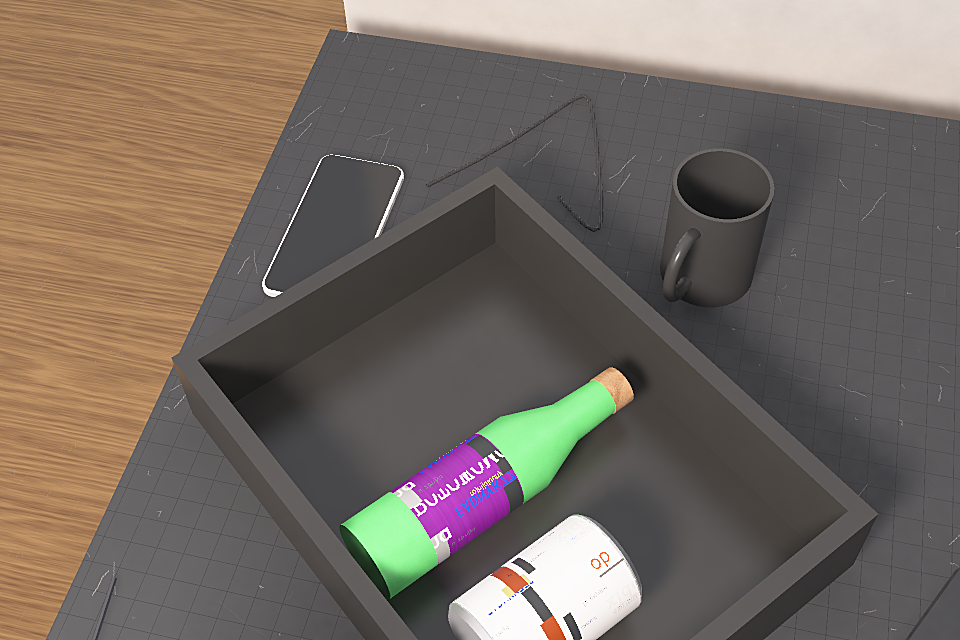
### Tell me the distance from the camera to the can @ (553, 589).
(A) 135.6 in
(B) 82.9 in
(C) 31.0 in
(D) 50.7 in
C

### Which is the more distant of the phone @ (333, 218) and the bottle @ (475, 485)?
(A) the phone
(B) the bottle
A

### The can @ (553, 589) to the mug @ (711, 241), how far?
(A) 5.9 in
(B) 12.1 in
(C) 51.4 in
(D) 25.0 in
B

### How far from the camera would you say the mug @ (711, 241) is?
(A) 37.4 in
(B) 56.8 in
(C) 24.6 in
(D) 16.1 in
A

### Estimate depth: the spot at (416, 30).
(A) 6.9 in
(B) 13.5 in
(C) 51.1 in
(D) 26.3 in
C

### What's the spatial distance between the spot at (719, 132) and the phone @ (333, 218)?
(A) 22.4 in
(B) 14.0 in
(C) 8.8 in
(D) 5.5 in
B

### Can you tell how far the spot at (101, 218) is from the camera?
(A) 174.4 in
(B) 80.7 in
B

